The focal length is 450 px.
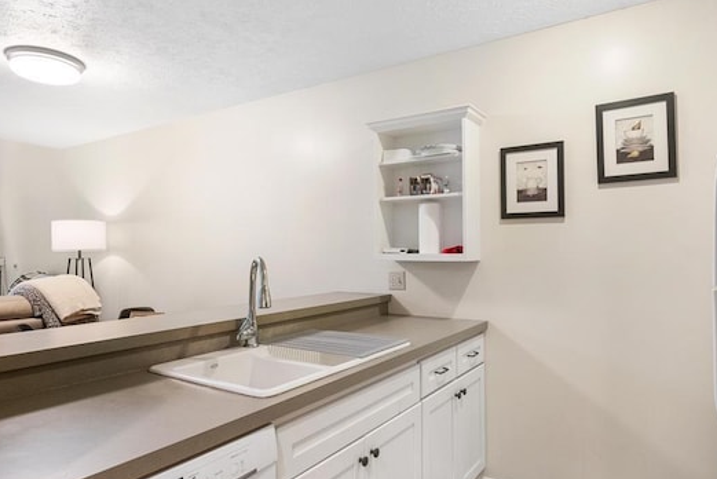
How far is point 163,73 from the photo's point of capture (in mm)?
2981

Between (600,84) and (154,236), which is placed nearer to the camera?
(600,84)

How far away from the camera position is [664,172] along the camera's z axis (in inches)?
78.8

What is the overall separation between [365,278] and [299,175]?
35.4 inches

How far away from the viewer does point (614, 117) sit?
2119 mm

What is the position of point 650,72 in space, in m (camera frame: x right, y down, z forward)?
(1.34, -0.76, 2.06)

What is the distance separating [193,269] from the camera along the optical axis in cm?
381

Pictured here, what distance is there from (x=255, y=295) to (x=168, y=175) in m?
2.65

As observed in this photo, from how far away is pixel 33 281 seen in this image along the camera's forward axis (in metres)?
3.44

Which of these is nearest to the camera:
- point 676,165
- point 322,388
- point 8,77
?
point 322,388

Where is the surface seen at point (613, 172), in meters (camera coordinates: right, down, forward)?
(1.21, -0.31, 2.12)

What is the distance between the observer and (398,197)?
2543 mm

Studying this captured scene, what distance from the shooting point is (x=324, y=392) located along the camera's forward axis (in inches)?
49.8

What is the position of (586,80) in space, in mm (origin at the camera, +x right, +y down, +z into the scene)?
(1123, -777, 2213)

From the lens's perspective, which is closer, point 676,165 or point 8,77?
point 676,165

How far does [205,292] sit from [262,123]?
4.73ft

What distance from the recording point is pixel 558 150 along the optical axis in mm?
2265

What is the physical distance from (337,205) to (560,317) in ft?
5.03

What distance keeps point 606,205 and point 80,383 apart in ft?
7.40

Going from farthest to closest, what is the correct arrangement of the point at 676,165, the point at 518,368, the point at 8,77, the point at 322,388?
the point at 8,77, the point at 518,368, the point at 676,165, the point at 322,388

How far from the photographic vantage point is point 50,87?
3.31 metres

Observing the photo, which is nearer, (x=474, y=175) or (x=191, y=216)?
(x=474, y=175)

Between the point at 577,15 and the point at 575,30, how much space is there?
7 cm
